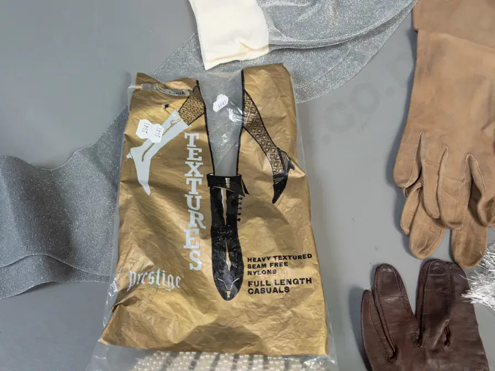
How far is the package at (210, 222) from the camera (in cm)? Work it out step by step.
Endpoints: (214, 74), (214, 351)
Actual size ≈ 26.3 cm
Size in pixels = 351 - 74 = 277 px
Focal length ≈ 390 px
Depth = focal length * actual size / size in pixels = 390 * 26.3 / 277 = 37.0 cm
